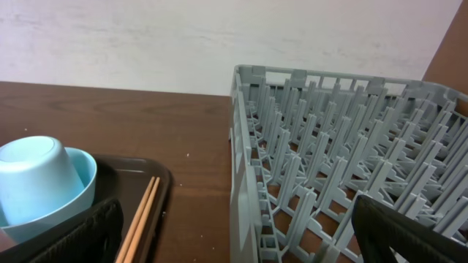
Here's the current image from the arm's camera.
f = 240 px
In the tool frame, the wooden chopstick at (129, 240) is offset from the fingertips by 108 mm left, 135 mm down and 103 mm forward.
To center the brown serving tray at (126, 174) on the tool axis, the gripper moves 154 mm left and 128 mm down.
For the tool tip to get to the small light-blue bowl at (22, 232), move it 186 mm left, 98 mm down and 79 mm forward.
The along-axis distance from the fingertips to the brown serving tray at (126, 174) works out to 211 mm.
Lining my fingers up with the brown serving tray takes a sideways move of 154 mm left.
